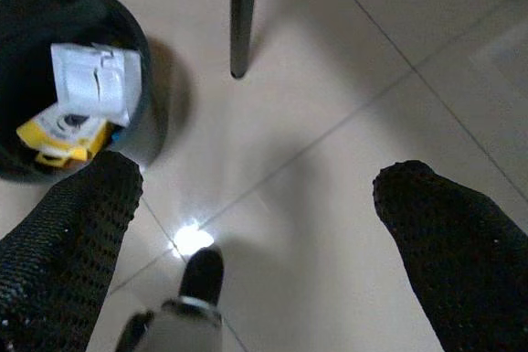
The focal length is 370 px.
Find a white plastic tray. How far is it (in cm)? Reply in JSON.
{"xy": [93, 79], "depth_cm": 52.0}
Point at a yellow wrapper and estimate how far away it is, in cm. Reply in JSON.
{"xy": [62, 137], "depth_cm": 51.6}
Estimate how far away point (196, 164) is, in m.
0.650
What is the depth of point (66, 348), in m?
0.063
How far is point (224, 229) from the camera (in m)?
0.631
